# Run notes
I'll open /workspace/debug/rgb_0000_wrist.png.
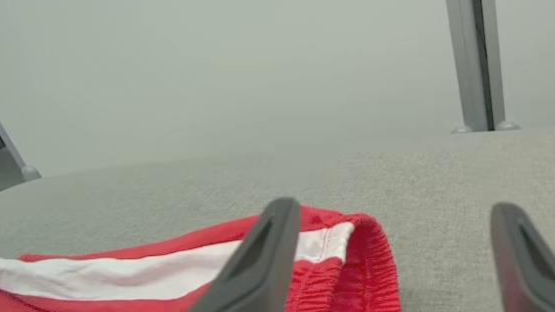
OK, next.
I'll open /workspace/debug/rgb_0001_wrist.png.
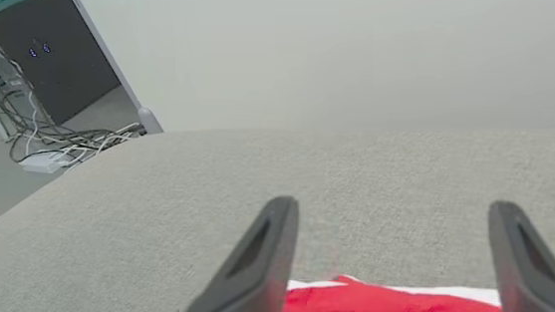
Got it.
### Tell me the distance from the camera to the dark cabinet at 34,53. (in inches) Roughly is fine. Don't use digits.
Eighty-four inches.

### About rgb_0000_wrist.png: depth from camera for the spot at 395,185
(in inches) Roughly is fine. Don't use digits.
Fifteen inches.

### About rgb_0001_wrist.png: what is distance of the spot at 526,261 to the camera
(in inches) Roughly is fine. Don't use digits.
Three inches.

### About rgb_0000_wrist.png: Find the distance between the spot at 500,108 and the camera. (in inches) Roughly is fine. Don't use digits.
Twenty-seven inches.

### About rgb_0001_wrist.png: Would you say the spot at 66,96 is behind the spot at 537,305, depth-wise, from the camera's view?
Yep.

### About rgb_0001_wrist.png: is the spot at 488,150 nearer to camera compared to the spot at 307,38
Yep.

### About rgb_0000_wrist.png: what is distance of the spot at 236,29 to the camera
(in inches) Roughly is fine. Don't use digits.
Thirty-two inches.

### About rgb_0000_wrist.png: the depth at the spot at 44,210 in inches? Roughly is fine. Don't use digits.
Twenty-two inches.

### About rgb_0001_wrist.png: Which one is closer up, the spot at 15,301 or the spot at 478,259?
The spot at 478,259.

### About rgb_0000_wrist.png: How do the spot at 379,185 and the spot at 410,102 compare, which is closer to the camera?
The spot at 379,185.

